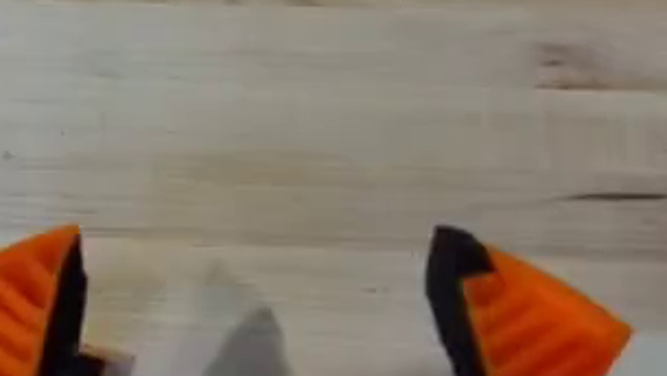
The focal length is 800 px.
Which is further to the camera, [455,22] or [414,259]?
[455,22]

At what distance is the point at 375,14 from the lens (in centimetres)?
45.2

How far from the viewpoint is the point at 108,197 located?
41.7 centimetres

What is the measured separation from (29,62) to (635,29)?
332 mm

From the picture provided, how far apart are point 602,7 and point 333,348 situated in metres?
0.237

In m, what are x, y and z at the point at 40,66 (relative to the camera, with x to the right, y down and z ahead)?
(-0.164, -0.068, 0.435)

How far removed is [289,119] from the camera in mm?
433

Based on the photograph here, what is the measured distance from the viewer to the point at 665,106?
1.457ft

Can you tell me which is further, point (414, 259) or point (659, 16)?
point (659, 16)

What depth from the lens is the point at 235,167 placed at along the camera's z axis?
0.425 m

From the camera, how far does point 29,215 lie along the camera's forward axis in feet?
1.355

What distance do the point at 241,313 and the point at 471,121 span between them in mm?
159

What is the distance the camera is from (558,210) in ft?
1.399

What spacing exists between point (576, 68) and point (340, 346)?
19.6cm

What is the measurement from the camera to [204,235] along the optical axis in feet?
1.360

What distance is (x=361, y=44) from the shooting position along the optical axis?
446 millimetres

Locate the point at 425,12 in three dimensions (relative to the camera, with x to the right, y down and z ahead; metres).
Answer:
(0.049, -0.097, 0.453)

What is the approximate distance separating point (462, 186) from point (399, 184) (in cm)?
3.3

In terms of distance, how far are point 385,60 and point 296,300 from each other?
14.1 cm

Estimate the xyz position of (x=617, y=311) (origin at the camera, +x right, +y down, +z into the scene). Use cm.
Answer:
(14.0, 6.2, 41.5)
